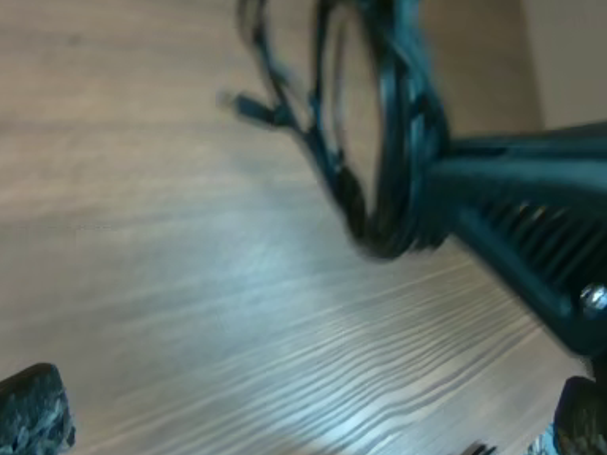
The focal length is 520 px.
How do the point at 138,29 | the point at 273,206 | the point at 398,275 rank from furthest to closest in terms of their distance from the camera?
the point at 398,275 → the point at 273,206 → the point at 138,29

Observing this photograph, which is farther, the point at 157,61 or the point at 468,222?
the point at 157,61

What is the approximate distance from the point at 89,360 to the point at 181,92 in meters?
0.205

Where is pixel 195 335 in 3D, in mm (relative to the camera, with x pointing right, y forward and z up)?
(-80, 386, -80)

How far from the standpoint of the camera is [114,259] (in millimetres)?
351

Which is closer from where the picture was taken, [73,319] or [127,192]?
[73,319]

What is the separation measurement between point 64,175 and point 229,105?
5.86 inches

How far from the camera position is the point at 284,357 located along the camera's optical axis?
1.443ft

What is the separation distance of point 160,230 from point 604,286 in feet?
0.983

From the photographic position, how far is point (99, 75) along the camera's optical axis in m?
0.357

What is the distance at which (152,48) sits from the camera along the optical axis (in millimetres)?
387

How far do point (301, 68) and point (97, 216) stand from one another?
24.8cm

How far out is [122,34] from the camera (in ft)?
1.220

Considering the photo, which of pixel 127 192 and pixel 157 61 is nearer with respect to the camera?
pixel 127 192

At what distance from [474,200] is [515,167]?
15mm

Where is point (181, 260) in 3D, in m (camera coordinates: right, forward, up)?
(-0.090, 0.384, -0.024)

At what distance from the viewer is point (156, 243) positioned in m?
0.372

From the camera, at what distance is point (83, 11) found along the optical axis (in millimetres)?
354

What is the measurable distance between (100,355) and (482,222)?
0.276m

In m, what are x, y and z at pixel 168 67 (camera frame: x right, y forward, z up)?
(-0.103, 0.394, 0.123)

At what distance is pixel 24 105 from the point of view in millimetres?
322

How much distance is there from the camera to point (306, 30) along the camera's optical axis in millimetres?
502

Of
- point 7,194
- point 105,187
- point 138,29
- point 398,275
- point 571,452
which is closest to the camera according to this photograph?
point 571,452
